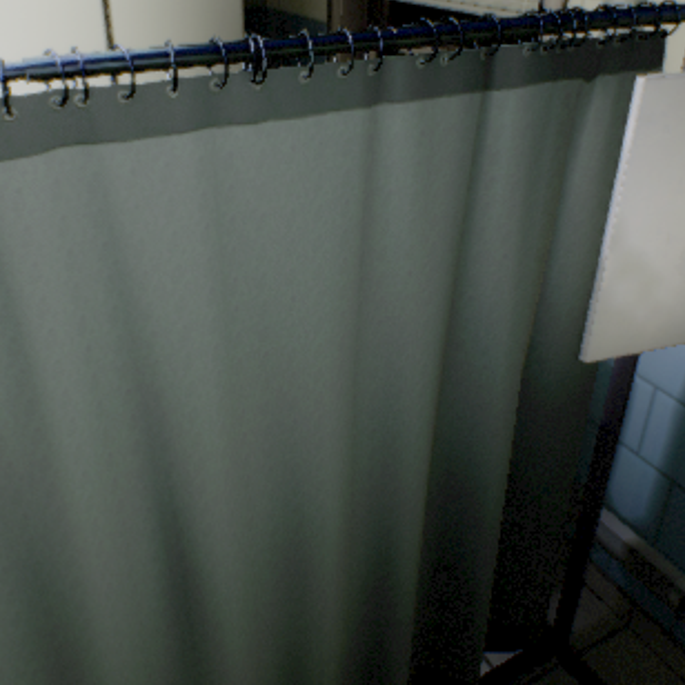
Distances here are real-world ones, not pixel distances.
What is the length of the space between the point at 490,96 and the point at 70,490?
2.95 ft

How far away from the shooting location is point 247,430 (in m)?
1.21

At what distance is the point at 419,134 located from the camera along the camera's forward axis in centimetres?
109

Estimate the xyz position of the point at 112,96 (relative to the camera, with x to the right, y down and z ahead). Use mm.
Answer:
(-278, -299, 820)

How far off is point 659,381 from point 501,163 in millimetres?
1131

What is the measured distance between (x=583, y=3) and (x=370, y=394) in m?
1.34

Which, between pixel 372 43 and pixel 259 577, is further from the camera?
pixel 259 577

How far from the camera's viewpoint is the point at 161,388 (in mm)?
1061

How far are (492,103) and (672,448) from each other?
135 cm

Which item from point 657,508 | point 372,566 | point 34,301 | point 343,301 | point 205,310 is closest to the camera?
point 34,301

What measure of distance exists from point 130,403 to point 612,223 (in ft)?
3.03

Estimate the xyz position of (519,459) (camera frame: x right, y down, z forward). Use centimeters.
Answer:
(42, 27, 175)

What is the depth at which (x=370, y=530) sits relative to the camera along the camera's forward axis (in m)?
1.54

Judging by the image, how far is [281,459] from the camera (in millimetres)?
1281

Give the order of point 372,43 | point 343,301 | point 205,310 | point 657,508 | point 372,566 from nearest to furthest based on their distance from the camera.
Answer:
point 372,43, point 205,310, point 343,301, point 372,566, point 657,508

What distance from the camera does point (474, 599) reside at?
1775 mm

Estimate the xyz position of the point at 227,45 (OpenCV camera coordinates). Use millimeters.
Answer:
(-145, -377, 856)

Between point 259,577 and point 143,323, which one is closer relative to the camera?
point 143,323

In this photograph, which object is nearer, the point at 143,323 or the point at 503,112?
the point at 143,323

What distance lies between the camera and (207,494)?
120cm

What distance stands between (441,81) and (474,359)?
0.58 m

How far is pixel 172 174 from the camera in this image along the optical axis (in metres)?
0.91

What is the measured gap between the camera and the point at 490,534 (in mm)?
1670
